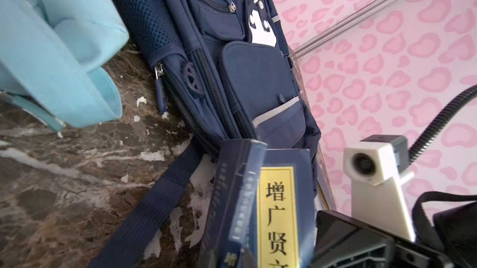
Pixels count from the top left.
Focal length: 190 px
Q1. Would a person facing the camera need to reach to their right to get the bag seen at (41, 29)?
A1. Yes.

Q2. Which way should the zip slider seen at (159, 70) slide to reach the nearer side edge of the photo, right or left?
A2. Left.

